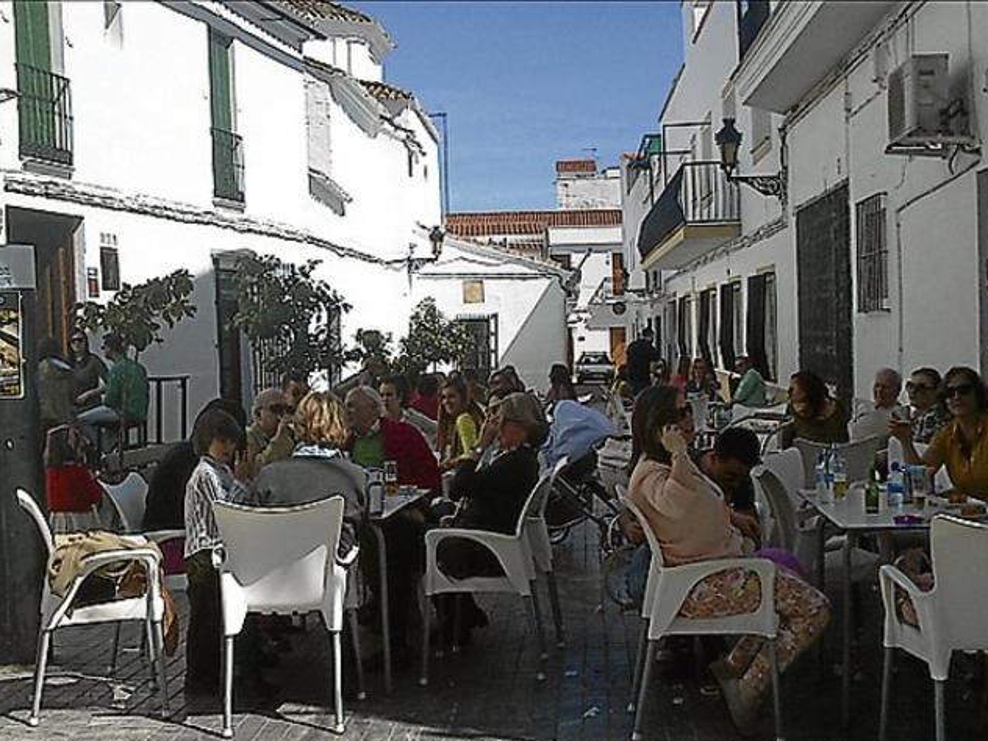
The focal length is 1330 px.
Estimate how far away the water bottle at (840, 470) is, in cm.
579.7
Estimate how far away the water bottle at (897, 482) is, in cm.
555.5
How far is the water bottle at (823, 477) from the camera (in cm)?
581.6
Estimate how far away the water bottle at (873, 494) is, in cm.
542.2
